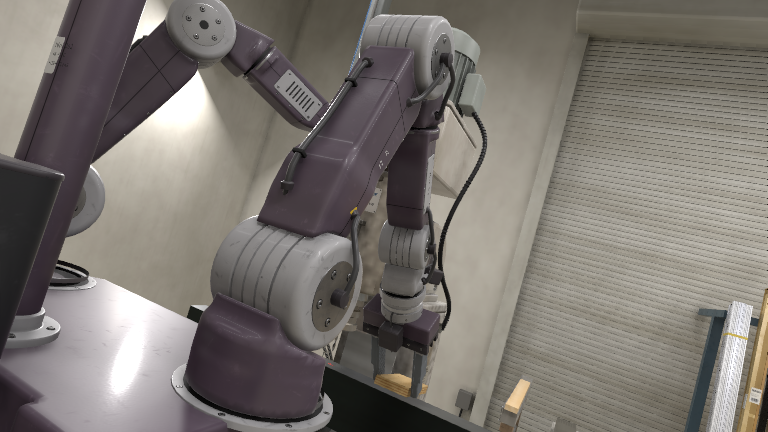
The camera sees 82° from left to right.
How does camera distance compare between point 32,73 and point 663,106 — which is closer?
point 32,73

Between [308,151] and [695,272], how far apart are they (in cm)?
318.8

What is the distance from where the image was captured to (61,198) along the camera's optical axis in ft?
1.218

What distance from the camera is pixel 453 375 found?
330.9cm

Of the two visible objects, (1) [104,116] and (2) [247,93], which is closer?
(1) [104,116]

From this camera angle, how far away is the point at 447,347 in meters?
3.361

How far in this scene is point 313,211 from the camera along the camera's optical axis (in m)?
0.380

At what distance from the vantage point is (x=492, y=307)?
3287 mm

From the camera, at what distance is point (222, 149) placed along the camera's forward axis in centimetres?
393.3

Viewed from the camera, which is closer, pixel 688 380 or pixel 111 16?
pixel 111 16

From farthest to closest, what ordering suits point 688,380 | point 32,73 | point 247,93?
point 247,93
point 688,380
point 32,73

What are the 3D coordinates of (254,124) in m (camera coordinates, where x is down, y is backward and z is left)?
(-0.870, -4.210, 1.232)

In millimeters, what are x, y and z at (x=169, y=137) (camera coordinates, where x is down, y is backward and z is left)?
(-609, -3433, 1664)

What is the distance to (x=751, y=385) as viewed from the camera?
2.148 meters

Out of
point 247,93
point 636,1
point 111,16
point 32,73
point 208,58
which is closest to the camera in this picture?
point 111,16

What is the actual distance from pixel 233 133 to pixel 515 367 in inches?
120.11

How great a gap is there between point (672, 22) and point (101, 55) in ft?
11.445

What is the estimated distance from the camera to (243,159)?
13.745ft

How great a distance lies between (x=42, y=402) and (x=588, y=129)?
3465mm

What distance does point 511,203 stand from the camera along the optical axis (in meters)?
3.365

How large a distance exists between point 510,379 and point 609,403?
626mm

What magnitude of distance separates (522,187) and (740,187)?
4.363 feet

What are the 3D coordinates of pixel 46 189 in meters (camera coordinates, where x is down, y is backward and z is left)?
(-0.017, -0.281, 0.214)
